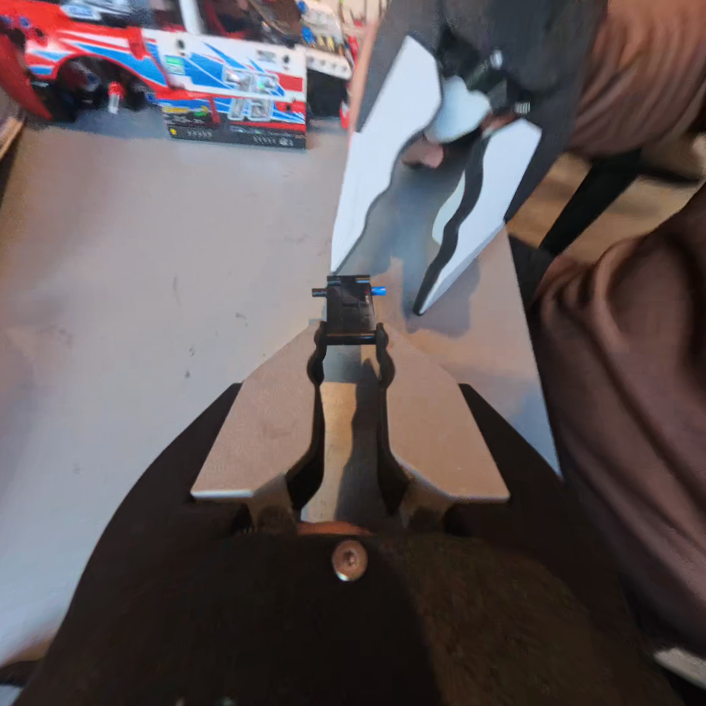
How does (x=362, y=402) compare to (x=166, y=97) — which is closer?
(x=362, y=402)

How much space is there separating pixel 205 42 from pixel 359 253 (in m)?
0.160

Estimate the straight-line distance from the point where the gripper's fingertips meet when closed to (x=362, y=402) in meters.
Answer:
0.046

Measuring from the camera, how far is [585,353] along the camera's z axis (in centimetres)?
22.6

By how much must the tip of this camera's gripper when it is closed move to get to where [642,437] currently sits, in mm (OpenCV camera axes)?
(183, 68, 35)

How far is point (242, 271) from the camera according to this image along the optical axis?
0.184 meters

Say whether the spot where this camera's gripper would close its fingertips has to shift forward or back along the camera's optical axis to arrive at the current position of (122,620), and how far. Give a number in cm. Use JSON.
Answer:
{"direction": "back", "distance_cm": 10.9}

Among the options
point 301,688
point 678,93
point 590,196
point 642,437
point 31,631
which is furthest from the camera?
point 590,196

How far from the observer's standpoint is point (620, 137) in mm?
252

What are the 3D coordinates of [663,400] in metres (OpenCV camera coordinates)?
(0.188, 0.029, 0.179)

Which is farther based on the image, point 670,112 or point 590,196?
point 590,196

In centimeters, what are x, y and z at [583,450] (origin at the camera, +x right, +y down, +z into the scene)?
(16.7, 7.1, 21.5)

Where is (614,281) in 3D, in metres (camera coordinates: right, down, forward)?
(0.205, -0.056, 0.233)

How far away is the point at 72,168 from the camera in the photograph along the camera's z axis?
0.619 feet

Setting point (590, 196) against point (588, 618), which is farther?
point (590, 196)

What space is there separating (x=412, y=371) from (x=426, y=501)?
0.043m

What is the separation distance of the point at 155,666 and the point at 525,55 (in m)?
0.217

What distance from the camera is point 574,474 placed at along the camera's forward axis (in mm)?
223

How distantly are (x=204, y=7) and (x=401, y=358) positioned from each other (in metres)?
0.267

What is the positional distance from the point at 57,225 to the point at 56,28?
10.9cm

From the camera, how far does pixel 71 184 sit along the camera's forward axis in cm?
18.4

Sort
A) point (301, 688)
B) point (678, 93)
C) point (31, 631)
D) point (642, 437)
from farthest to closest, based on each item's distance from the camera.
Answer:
point (678, 93), point (642, 437), point (31, 631), point (301, 688)

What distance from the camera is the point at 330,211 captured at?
217mm

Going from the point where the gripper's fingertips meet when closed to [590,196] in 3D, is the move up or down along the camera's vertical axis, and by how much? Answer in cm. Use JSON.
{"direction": "up", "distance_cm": 19.5}

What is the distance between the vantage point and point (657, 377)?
185 mm

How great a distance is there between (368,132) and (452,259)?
2.87 inches

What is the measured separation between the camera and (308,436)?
0.076 meters
